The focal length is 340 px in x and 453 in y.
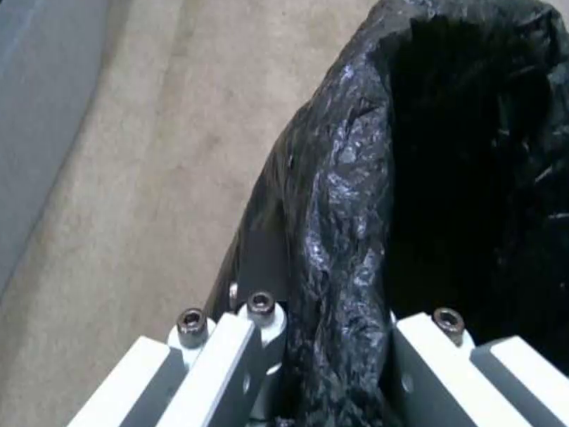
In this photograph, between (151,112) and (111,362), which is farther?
(151,112)

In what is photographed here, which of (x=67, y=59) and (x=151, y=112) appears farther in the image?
(x=151, y=112)

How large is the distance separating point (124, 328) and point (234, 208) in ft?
0.668

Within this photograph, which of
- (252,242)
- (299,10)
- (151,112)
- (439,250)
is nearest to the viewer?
(252,242)

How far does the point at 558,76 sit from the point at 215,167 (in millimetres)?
476

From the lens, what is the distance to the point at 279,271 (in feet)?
0.375

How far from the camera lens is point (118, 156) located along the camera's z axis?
0.572 meters

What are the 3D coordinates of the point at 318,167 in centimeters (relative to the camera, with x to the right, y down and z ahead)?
(1.0, -1.1, 10.9)

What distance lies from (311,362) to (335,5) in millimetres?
803

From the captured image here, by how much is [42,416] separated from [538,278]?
508 mm

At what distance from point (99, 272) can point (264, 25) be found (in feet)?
1.653

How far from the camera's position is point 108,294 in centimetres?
47.1

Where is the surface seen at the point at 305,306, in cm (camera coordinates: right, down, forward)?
(0.6, 2.0, 9.8)

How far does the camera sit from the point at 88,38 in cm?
60.6

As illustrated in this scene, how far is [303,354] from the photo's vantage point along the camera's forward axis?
96mm

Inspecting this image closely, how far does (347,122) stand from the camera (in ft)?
0.368

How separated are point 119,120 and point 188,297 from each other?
0.980ft

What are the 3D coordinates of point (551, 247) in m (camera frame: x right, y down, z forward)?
(0.144, 0.014, 0.191)

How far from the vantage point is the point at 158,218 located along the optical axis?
1.726 ft

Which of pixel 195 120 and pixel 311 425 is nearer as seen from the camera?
pixel 311 425

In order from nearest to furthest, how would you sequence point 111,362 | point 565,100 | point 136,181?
1. point 565,100
2. point 111,362
3. point 136,181

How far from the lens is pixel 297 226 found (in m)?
0.108

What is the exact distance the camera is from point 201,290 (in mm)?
481
